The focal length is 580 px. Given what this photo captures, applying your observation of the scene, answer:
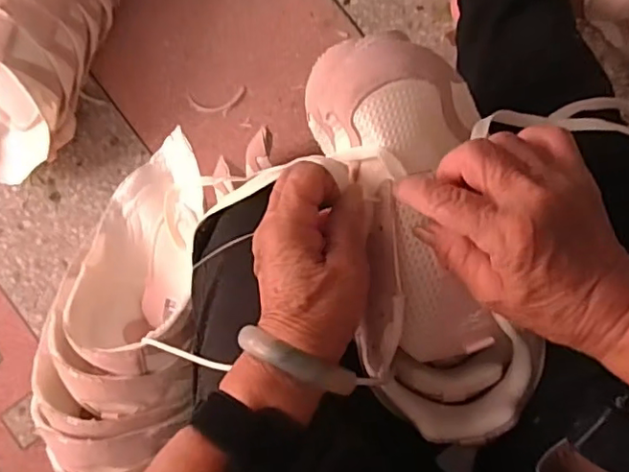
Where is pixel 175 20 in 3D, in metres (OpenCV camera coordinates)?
(-0.181, -0.281, 0.755)

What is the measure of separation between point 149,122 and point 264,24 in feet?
0.642

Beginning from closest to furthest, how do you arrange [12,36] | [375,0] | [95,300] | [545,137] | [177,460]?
[177,460] < [545,137] < [95,300] < [12,36] < [375,0]

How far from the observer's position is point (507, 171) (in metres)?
0.287

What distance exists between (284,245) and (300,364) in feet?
0.195

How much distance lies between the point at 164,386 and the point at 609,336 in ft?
1.168

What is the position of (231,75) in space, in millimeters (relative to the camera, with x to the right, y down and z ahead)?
(-108, -208, 751)

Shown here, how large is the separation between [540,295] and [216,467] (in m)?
0.171

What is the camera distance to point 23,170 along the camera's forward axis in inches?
29.50

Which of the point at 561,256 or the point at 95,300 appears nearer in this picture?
the point at 561,256

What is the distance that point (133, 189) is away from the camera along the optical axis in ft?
1.884

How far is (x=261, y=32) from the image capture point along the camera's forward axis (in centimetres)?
74.3

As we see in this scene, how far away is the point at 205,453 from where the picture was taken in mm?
267

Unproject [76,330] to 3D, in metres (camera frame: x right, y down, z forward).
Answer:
(-0.213, 0.084, 0.513)

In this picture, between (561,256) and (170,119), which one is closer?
(561,256)

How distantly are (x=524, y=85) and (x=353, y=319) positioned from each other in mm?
284

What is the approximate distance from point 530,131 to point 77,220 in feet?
2.107

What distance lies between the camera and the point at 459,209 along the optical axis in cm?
28.6

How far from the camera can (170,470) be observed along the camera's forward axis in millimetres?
264

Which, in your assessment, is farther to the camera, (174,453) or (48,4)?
(48,4)

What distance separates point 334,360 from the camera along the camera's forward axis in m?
0.293

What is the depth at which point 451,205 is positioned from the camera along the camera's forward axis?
288 millimetres

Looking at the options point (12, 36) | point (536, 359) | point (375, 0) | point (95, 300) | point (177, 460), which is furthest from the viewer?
point (375, 0)
